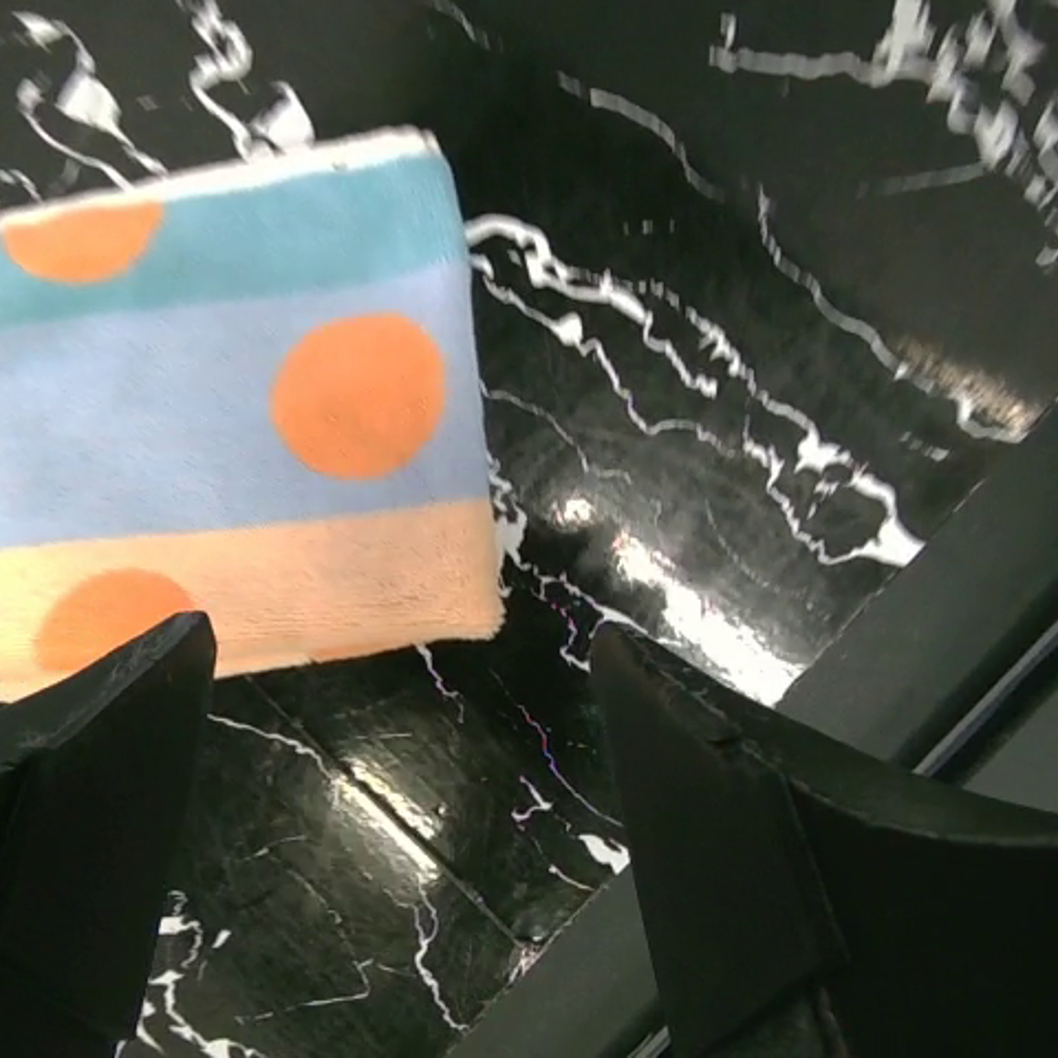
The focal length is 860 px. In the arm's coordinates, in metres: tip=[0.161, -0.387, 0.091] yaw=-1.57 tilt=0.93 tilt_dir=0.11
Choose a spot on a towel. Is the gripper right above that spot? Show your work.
Towel: at (25, 435)
Going straight down, the gripper lands at: (441, 631)
Gap right in the picture ~ -0.113 m
Gap up in the picture ~ 0.050 m
Picture right, in the arm's axes = (cos(yaw), sin(yaw)) = (cos(-1.57), sin(-1.57)) = (0.001, -1.000)
Picture up, in the arm's axes = (-sin(yaw), cos(yaw)) = (1.000, 0.001)
Move = gap right * picture right + gap up * picture up = -0.113 * (0.001, -1.000) + 0.050 * (1.000, 0.001) = (0.050, 0.113) m
Target = tip + move = (0.161, -0.387) + (0.050, 0.113) = (0.211, -0.274) m
Distance to move = sqrt(0.050**2 + 0.113**2) = 0.124 m
Lined up (within 0.02 m)? 0.124 >= 0.02, so no
